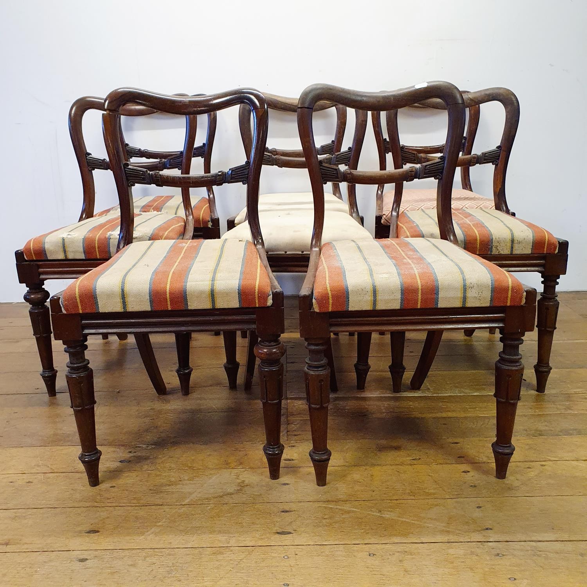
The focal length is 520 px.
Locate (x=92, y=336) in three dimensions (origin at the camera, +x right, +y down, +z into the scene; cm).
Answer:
(-91, 20, 238)

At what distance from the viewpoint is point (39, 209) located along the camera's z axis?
271 centimetres

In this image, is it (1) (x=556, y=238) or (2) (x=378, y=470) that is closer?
(2) (x=378, y=470)

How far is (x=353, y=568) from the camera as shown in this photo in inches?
38.7

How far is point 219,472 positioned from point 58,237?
901 millimetres

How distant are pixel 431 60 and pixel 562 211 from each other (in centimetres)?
101

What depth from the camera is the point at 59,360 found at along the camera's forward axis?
207 cm

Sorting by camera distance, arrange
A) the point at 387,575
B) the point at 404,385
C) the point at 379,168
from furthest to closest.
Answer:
the point at 379,168, the point at 404,385, the point at 387,575

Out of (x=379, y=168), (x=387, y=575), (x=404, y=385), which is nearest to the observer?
(x=387, y=575)

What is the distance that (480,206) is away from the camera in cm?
207

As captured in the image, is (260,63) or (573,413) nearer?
(573,413)

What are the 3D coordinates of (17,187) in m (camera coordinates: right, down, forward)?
(-1.42, -0.54, 2.68)

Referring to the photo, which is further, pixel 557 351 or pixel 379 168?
pixel 379 168

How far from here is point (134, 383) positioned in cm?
184

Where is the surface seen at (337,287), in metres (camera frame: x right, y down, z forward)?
(0.09, -0.01, 1.11)

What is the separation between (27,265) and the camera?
5.40ft

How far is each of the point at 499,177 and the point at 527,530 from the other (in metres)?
1.24

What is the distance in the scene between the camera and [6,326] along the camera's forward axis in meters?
2.46

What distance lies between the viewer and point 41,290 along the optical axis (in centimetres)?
168

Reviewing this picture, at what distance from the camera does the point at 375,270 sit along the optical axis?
1139 mm

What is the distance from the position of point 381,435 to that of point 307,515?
393 mm

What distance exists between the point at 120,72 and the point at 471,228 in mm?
1864

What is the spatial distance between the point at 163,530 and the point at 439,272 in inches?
31.5
